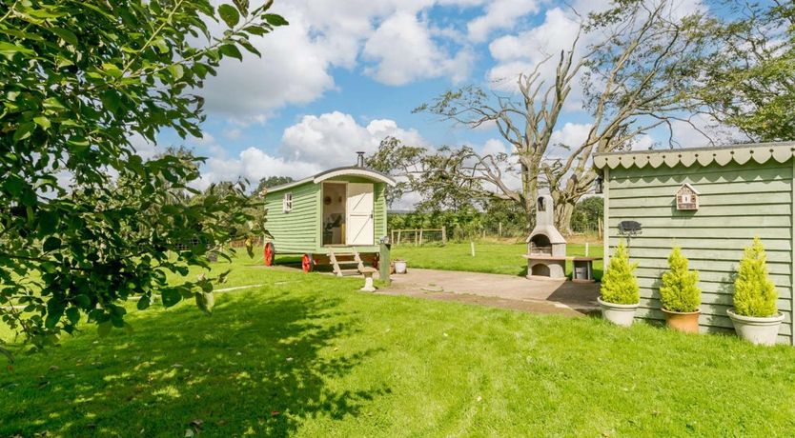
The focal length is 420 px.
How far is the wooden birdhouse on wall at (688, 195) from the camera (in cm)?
497.3
